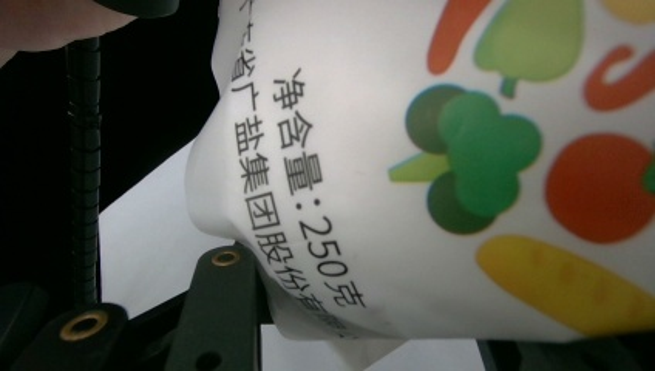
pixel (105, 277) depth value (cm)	30.2
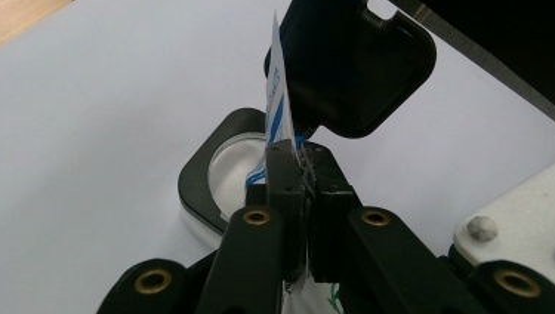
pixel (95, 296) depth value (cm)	20.6
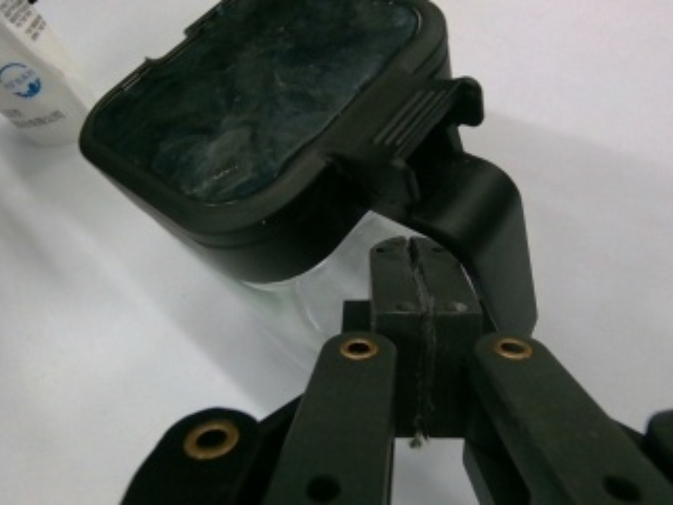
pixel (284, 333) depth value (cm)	16.8
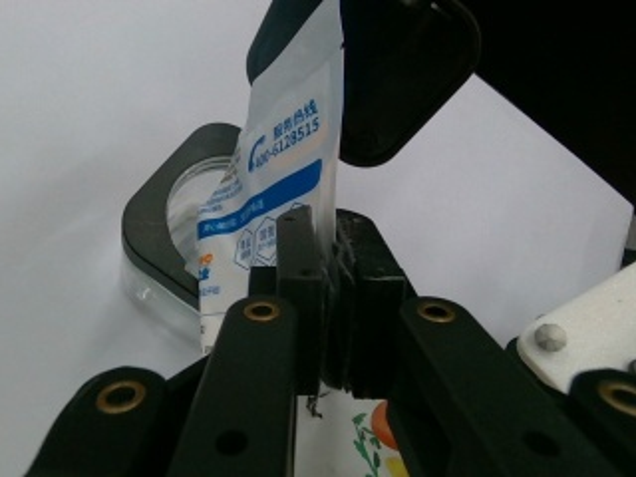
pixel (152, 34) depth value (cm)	28.4
